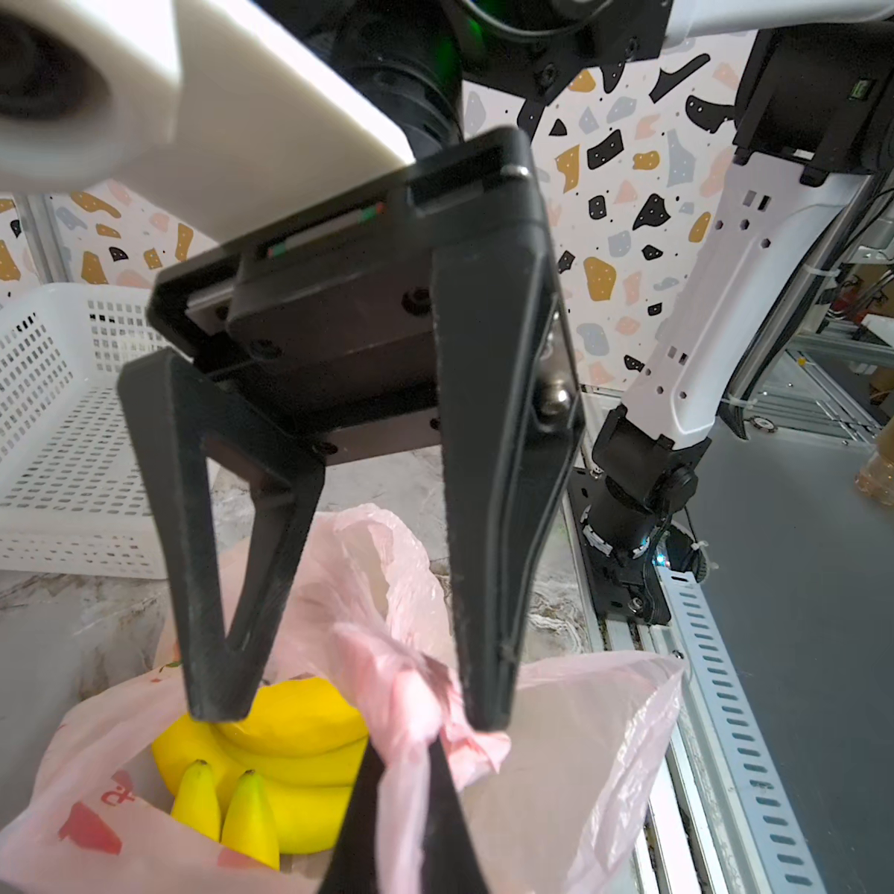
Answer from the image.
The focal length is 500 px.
How far laterally do the gripper fingers have to travel to be aligned with the banana seen at (290,743) in mm? Roughly is fine. Answer: Left 65mm.
What forward distance along the approach axis separates the fingertips from the banana seen at (290,743) in mm? Roughly is fine. Answer: 122mm.
